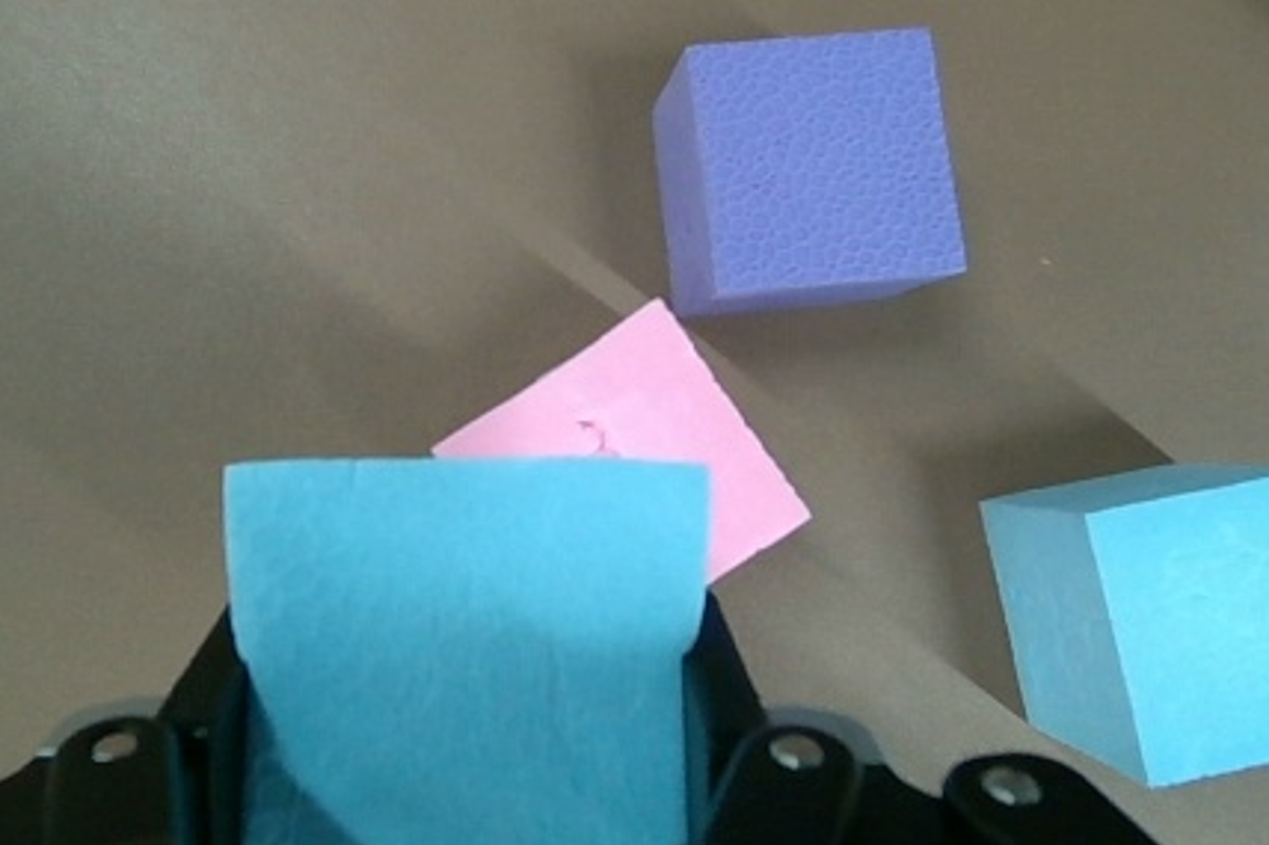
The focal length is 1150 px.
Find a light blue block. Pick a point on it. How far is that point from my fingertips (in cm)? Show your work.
Where the fingertips would meet: pixel (476, 687), depth ≈ 16.4 cm
Light blue block: pixel (464, 671), depth ≈ 13.3 cm
Ahead = object depth - fingertip depth = 13.3 - 16.4 = -3.1 cm
Right of the fingertips ≈ 0.1 cm
Down from the fingertips ≈ -1.4 cm
Total distance = √(ahead² + right² + down²) = √((-3.1)² + 0.1² + (-1.4)²) = 3.4 cm
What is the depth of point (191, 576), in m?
0.306
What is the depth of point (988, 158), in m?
0.333
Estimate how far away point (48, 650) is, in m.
0.301
